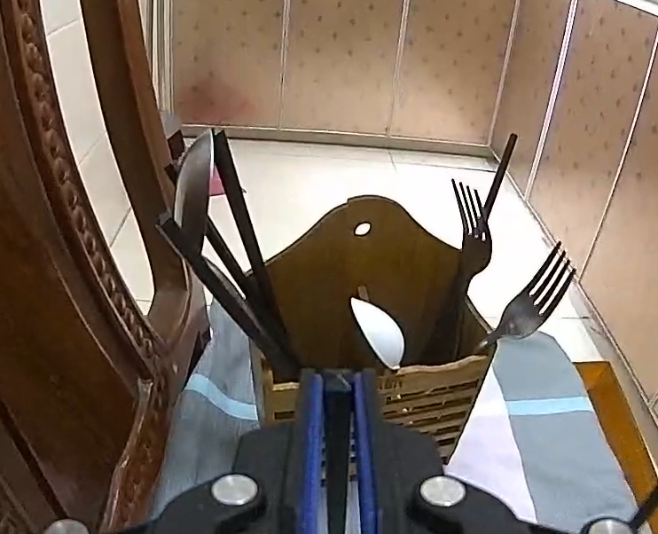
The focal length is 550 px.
(1) depth of the spot at pixel (330, 147)
In cm, please. Number only.
Solution: 185.3
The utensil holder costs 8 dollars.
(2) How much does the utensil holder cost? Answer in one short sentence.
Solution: The utensil holder costs 8 dollars.
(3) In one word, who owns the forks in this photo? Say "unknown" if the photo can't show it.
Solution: Unknown
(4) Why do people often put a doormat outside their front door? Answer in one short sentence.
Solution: It lets people wipe dirt off their shoes before going inside.
(5) How far does the camera sit from the white spoon at (379, 331) (cm)? Number only.
Solution: 28.3
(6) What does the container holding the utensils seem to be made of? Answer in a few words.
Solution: Wood or bamboo
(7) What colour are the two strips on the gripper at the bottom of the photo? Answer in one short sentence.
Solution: The two strips on the gripper are blue.
